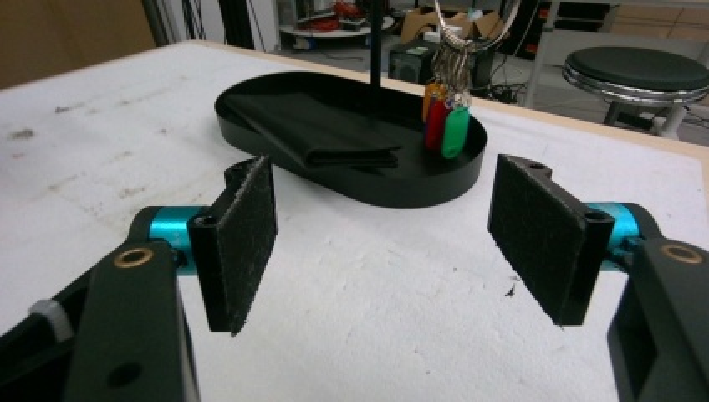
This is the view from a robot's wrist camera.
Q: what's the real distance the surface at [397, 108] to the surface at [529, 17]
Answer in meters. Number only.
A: 2.596
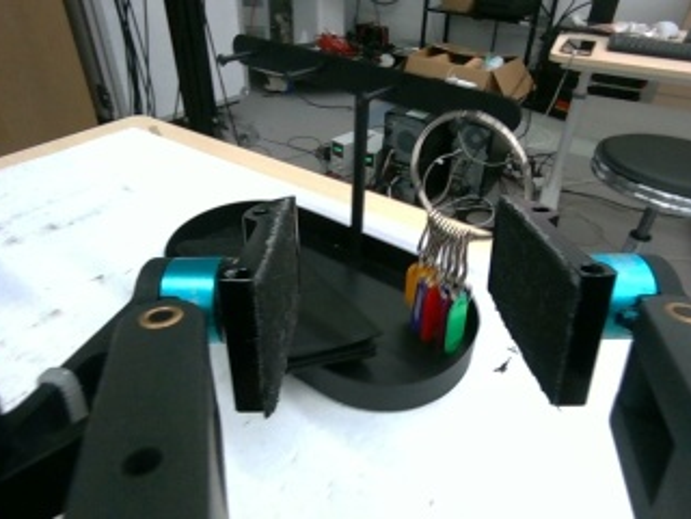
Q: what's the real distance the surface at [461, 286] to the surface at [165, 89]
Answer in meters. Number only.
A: 2.065
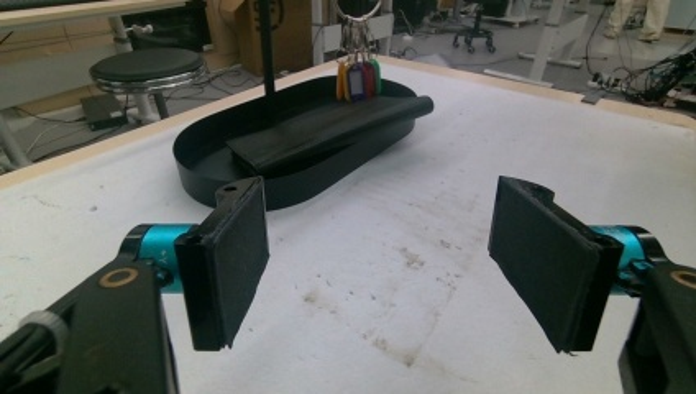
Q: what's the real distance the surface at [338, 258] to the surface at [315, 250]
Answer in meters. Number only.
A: 0.019
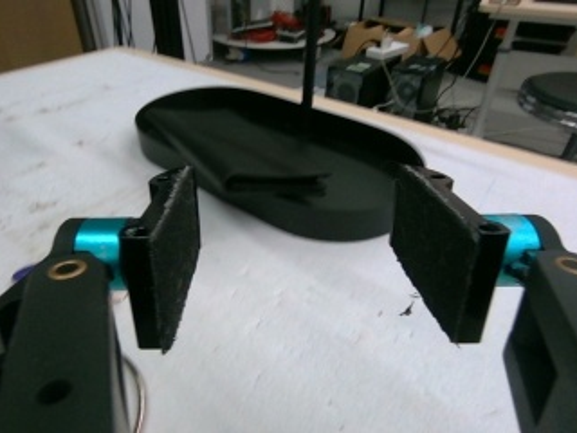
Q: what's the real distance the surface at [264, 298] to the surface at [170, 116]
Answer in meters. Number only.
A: 0.216
